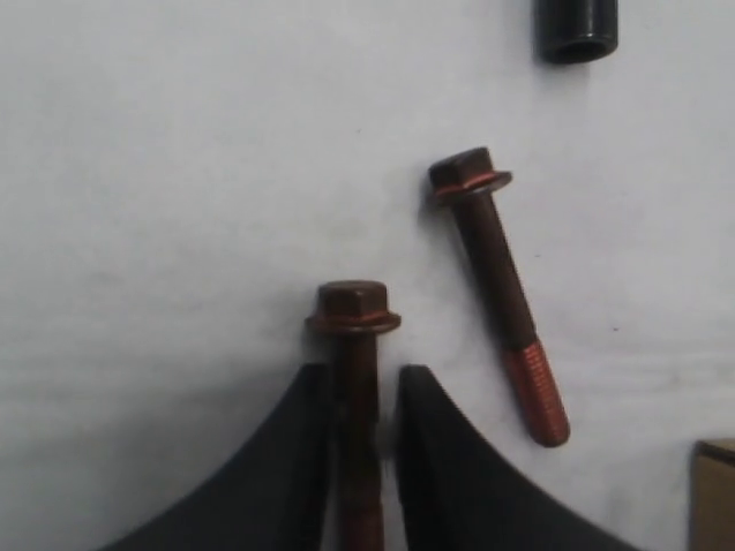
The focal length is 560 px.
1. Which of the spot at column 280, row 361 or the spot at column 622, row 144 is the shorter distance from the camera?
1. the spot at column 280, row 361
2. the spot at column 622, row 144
1
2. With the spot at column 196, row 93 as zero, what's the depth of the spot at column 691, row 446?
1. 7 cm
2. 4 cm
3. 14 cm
2
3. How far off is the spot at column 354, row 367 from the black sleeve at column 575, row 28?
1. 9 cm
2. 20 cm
1
